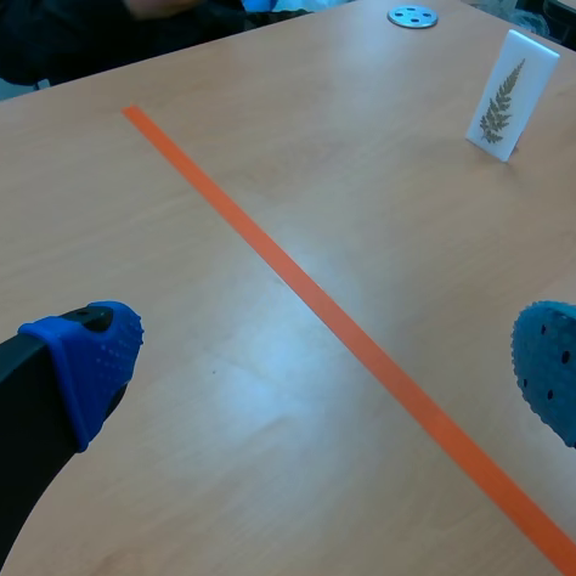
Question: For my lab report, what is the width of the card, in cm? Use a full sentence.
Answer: A grasp on the card requires a jaw opening of about 5.3 centimeters.

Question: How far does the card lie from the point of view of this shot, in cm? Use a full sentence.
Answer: In camera coordinates, the card has a depth of 46.8 centimeters.

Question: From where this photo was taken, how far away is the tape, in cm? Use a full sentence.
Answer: As far as I can tell, the tape is 36.8 centimeters from the camera.

